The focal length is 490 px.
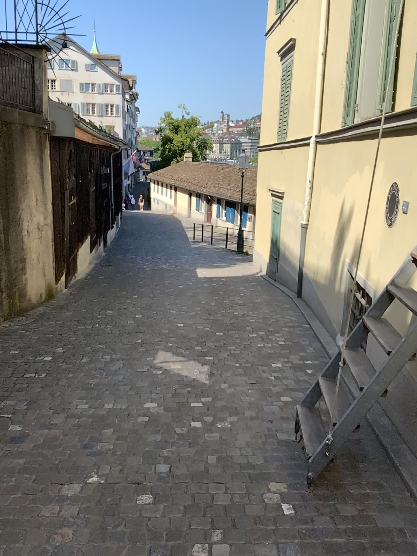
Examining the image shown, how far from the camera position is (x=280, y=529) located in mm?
2293

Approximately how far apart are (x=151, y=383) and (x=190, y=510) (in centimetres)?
187

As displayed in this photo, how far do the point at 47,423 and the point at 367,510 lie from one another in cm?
216

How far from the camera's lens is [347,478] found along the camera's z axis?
107 inches

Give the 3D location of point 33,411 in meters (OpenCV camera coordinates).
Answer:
(-1.29, 0.99, 3.65)

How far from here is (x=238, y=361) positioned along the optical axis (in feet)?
16.0

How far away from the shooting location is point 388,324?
3.27 metres

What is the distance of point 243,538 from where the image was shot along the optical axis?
2.22 metres

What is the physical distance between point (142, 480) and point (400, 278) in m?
1.83

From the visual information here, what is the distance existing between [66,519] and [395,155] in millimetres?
3370

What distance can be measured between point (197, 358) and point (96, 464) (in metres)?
2.18

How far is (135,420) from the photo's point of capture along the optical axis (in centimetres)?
348

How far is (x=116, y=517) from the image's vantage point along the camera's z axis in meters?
2.37

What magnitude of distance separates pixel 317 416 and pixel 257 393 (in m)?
0.96

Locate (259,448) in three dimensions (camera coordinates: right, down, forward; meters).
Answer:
(0.32, 1.07, 3.09)

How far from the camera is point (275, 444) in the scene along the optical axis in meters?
3.15

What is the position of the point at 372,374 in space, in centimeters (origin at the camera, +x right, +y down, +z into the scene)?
(83, 49, 249)

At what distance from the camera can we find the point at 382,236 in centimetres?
389
